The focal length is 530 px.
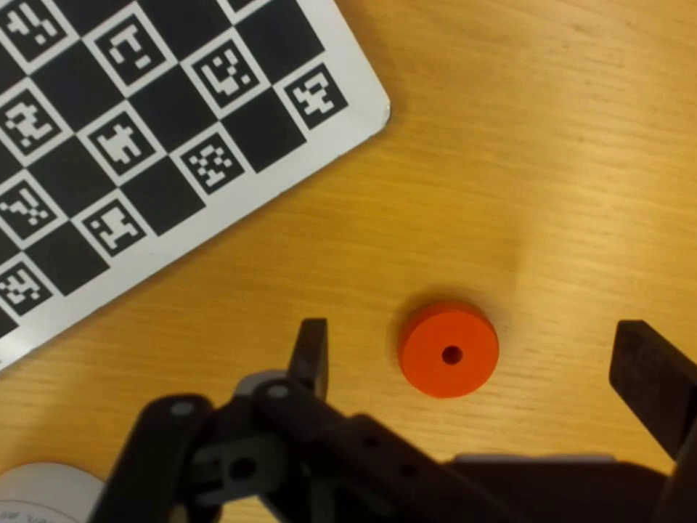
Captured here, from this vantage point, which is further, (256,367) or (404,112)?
(256,367)

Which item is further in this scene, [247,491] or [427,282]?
[427,282]

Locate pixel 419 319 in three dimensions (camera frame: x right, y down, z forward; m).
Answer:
(0.026, 0.021, 0.194)

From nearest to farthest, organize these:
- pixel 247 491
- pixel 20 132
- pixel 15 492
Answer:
pixel 247 491 → pixel 20 132 → pixel 15 492

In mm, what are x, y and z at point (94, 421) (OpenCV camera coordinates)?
(-99, 63, 212)

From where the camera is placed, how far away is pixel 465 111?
0.589 ft

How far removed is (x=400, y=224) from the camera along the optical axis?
0.191 m

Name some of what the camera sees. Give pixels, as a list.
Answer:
- orange ring [449, 350]

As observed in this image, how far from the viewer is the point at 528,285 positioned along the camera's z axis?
198 millimetres

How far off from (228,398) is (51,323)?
0.223 ft

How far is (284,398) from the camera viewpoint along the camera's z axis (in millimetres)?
113

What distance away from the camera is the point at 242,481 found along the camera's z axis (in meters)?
0.115

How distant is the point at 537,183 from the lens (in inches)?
7.35

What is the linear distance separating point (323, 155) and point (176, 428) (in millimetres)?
102

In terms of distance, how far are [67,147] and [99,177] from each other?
1.3cm

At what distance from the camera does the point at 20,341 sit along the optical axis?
19.4 cm

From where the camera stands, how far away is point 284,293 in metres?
0.198

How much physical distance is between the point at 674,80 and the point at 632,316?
0.086m
